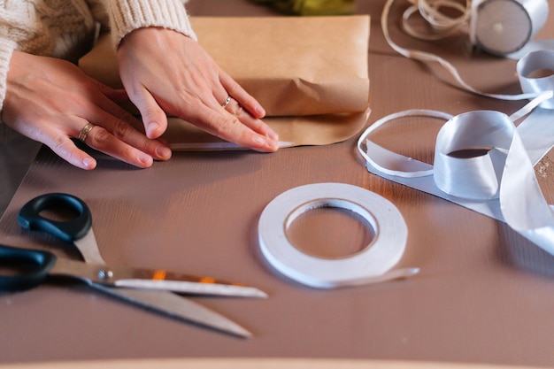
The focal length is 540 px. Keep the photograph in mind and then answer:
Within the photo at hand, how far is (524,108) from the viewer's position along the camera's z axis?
26.3 inches

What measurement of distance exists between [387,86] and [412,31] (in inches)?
6.8

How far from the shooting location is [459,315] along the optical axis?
450mm

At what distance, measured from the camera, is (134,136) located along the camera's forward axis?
633 mm

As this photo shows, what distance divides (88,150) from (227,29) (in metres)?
0.26

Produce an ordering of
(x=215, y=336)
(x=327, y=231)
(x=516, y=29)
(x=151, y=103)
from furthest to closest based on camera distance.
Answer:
(x=516, y=29) → (x=151, y=103) → (x=327, y=231) → (x=215, y=336)

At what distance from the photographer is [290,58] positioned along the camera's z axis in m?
0.69

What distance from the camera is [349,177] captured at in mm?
598

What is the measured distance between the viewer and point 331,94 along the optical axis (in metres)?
0.66

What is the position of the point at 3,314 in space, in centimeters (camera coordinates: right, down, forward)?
(-24, 11, 46)

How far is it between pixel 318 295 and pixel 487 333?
141mm

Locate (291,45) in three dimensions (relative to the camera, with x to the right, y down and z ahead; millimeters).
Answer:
(19, -185, 716)

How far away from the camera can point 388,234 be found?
0.51 metres

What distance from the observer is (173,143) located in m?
0.65

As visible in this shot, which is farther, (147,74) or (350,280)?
(147,74)

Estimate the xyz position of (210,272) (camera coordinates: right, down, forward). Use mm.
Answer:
(-61, 81, 492)

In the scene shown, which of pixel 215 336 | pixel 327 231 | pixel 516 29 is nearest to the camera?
pixel 215 336

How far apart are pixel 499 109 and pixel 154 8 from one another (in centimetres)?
46

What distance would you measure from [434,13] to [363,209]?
1.63ft

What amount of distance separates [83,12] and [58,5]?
0.04 meters

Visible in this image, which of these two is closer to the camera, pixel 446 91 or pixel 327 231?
pixel 327 231

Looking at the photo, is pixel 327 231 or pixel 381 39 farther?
pixel 381 39

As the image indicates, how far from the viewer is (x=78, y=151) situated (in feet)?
2.00
